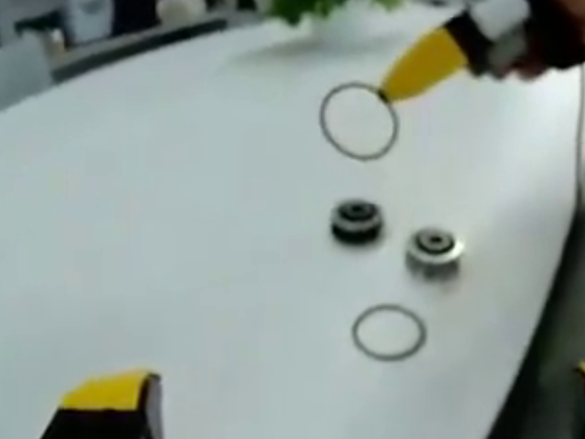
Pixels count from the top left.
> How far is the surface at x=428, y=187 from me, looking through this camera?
Looking through the camera, the surface at x=428, y=187 is about 37.6 centimetres away.
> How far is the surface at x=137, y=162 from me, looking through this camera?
Looking through the camera, the surface at x=137, y=162 is about 48.9 centimetres away.
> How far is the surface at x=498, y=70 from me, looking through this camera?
Looking through the camera, the surface at x=498, y=70 is about 22.5 centimetres away.
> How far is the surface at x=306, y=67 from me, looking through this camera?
Looking through the camera, the surface at x=306, y=67 is about 78.9 centimetres away.
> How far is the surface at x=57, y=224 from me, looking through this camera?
Looking through the camera, the surface at x=57, y=224 is about 38.7 centimetres away.
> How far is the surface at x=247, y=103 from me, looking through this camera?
Looking through the camera, the surface at x=247, y=103 is about 62.2 centimetres away.
